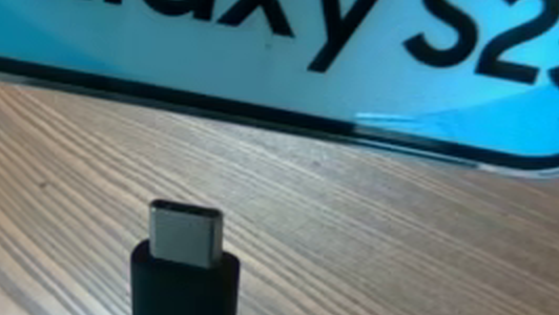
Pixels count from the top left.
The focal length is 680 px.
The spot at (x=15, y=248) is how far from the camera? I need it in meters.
0.43 meters, roughly.

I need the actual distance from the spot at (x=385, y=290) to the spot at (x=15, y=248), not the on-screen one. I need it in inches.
~10 inches

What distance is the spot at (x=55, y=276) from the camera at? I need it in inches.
Its depth is about 16 inches.

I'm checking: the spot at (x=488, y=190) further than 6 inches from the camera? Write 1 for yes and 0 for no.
1

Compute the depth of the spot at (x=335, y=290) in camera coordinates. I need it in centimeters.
Maybe 34 centimeters.

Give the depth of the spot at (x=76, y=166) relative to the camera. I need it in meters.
Depth: 0.43 meters.

